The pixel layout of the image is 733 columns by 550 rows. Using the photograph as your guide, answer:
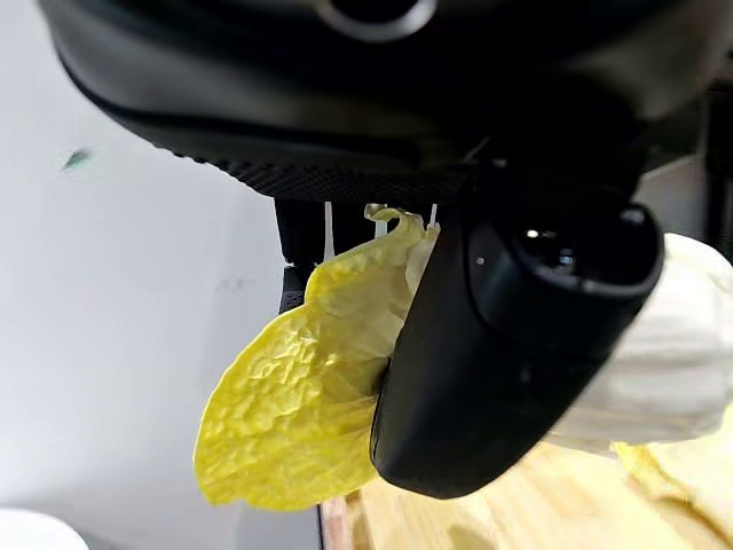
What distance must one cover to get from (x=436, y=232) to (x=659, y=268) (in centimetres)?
4.9

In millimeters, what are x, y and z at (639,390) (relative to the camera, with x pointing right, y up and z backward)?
(71, -28, -97)

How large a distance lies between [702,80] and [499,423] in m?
0.061

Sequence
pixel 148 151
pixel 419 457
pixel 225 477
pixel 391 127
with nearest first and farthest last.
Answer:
pixel 391 127 → pixel 419 457 → pixel 225 477 → pixel 148 151

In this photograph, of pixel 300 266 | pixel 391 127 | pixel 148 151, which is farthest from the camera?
pixel 148 151

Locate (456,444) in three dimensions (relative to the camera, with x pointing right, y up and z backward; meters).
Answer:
(0.016, -0.033, -0.073)

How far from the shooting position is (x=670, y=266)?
9.7 cm

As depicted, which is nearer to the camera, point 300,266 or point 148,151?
point 300,266

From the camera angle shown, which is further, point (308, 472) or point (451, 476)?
point (308, 472)

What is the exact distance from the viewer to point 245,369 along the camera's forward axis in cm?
9.7

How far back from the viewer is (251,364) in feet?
0.317

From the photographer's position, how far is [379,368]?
0.096m

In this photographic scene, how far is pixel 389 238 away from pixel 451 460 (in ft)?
0.184

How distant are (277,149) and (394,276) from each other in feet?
0.154

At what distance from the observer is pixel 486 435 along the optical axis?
0.069 meters

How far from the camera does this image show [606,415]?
102 millimetres

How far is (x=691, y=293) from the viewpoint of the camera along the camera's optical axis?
9.4 centimetres

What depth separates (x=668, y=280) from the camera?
3.77 inches

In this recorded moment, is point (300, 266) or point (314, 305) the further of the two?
point (300, 266)

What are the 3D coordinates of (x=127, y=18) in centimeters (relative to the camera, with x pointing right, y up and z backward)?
(-3.0, 3.2, -4.1)

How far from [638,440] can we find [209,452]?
126 mm

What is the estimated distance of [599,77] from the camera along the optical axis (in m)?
0.044
